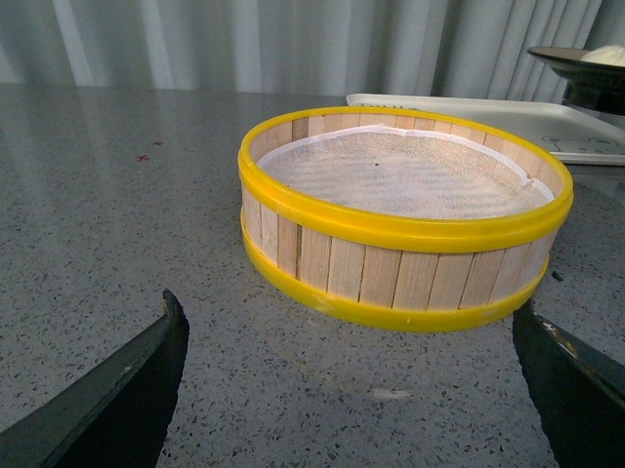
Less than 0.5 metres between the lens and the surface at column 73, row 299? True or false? True.
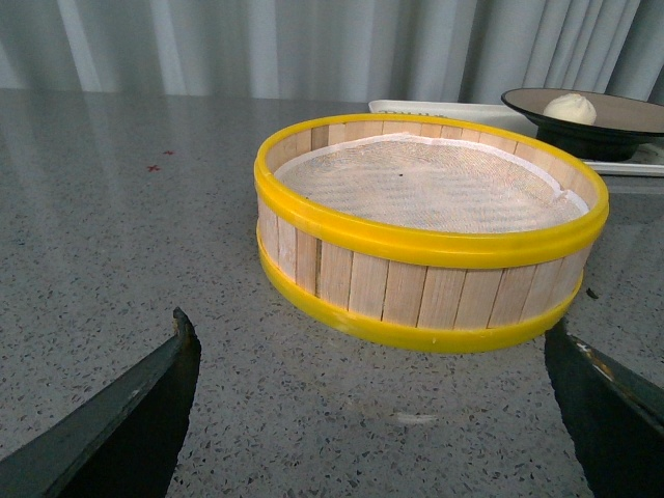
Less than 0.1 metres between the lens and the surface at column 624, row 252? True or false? False.
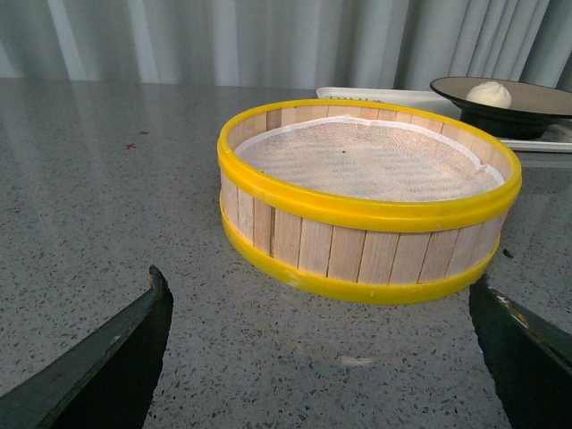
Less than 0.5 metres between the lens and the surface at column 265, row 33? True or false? False.
